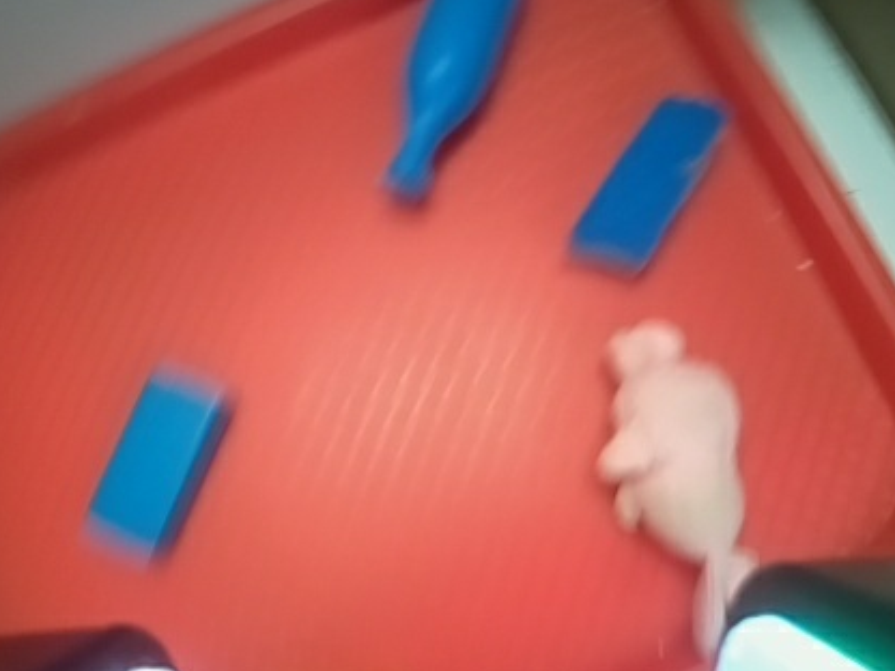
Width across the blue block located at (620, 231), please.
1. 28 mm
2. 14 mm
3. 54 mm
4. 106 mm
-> 1.
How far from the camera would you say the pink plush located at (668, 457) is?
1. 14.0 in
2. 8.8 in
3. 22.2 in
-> 2.
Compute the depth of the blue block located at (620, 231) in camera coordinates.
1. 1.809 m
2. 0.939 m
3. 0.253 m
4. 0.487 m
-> 3.
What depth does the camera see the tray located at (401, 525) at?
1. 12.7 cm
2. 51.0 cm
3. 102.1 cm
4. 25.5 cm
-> 4.
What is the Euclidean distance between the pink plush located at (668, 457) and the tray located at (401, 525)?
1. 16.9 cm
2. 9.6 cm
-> 2.
